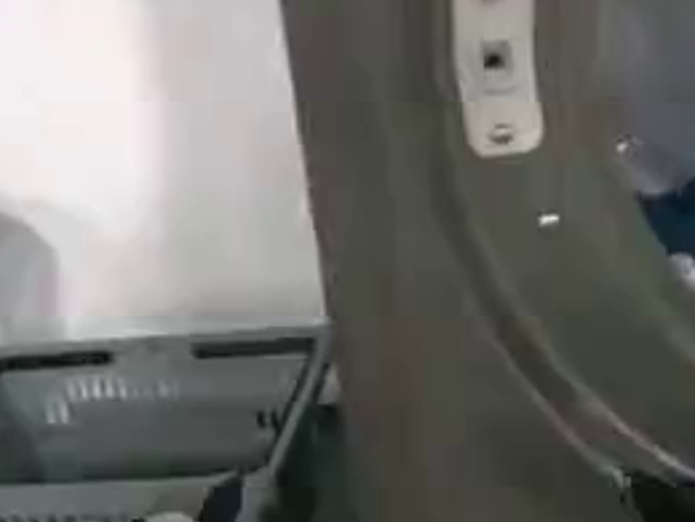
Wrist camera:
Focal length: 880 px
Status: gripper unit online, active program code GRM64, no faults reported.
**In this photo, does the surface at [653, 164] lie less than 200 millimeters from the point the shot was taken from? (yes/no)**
Yes

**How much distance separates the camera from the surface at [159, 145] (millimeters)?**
128 millimeters

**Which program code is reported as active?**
GRM64

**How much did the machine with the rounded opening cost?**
can't tell from the photo

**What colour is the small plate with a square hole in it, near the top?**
white

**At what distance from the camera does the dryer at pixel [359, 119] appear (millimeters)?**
44 millimeters

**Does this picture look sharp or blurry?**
rather blurry

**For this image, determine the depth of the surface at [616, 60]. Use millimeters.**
116 millimeters

